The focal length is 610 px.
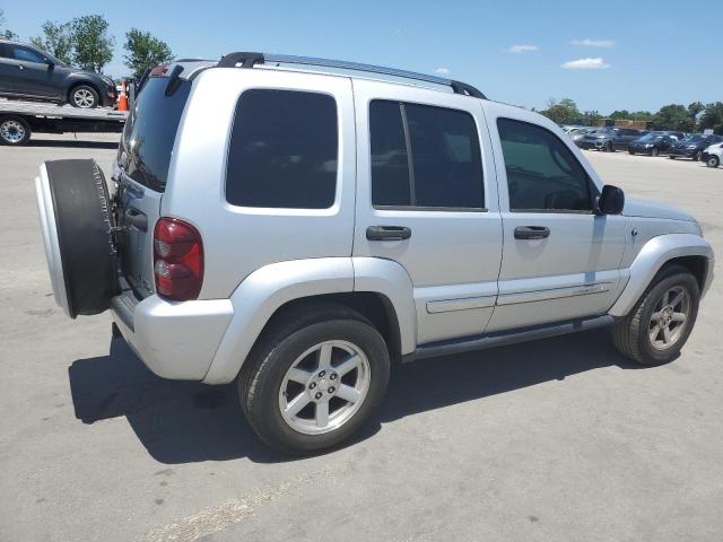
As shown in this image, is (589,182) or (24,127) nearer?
(589,182)

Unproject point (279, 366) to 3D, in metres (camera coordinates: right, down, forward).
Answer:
(-0.39, 0.45, 2.89)

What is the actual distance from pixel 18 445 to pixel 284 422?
1365 mm

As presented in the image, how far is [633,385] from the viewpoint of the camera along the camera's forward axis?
4320 millimetres

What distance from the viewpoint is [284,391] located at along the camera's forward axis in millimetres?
2996

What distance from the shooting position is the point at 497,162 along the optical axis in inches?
138

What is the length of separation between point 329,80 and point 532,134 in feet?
4.76

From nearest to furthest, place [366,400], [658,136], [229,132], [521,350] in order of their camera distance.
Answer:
[229,132] → [366,400] → [521,350] → [658,136]

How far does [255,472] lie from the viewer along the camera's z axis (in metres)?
3.02

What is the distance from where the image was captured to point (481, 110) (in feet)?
11.5

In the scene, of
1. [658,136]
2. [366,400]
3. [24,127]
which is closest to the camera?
[366,400]

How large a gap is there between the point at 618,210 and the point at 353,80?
6.43 feet

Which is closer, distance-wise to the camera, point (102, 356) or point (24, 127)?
point (102, 356)

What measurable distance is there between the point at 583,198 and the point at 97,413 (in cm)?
323

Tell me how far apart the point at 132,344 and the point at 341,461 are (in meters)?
1.20

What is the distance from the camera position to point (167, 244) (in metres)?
2.64

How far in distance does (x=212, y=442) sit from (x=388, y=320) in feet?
3.73

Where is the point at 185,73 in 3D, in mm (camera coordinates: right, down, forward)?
(-839, -942, 2912)

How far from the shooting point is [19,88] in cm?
1543

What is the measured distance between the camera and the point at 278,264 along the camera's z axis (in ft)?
9.16

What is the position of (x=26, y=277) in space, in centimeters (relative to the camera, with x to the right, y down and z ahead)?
(-317, 6, 576)

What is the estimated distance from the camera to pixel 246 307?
2738 mm

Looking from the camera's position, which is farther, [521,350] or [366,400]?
[521,350]
